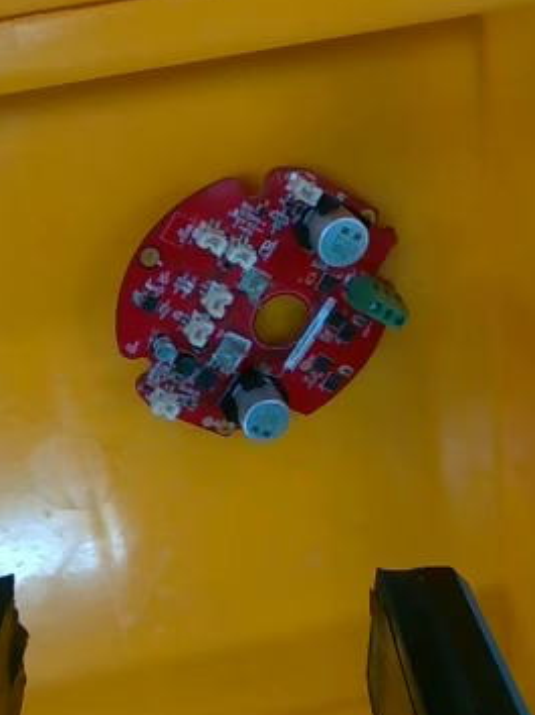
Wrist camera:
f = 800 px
Which one is less deep in the scene, the surface at (245, 582) or the surface at (49, 316)?
=> The surface at (49, 316)
Does the surface at (23, 505) appear closer to the camera than the surface at (83, 61) in this picture? Answer yes or no.
=> No
What's the range from the camera to the surface at (69, 384)?
=> 10.4 inches
Give me the range from the camera to the surface at (429, 340).
=> 11.1 inches
What depth would a depth sensor at the camera report for the surface at (315, 301)?
=> 10.2 inches
